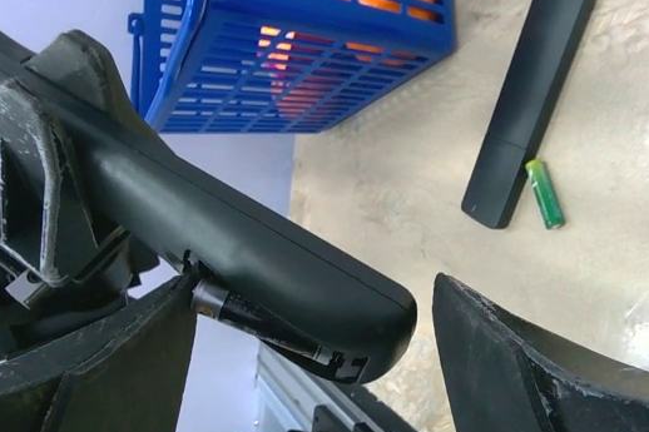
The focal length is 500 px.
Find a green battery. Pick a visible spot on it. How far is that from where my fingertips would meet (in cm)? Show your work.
Where the fingertips would meet: at (316, 287), depth ≈ 14.9 cm
Green battery: at (538, 170), depth ≈ 29.5 cm
Ahead = object depth - fingertip depth = 29.5 - 14.9 = 14.6 cm
Right of the fingertips ≈ 13.2 cm
Down from the fingertips ≈ -5.2 cm
Total distance = √(ahead² + right² + down²) = √(14.6² + 13.2² + (-5.2)²) = 20.4 cm
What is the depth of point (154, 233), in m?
0.14
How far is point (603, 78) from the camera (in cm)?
26.9
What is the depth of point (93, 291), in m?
0.27
